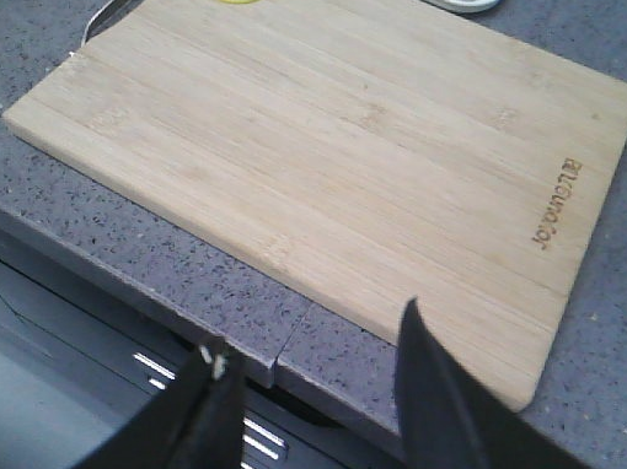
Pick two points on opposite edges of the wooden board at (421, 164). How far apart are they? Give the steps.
Actual span ≈ 32.2 cm
Edges: (135, 9), (583, 253)
Apparent span = √((583 − 135)² + (253 − 9)²) = 510 px
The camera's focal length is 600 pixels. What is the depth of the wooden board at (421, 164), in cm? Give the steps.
Distance from the camera = focal length × actual span / apparent span = 600 × 32.2 / 510 = 37.9 cm
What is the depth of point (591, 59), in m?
0.437
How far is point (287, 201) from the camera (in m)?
0.340
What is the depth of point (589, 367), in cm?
31.4
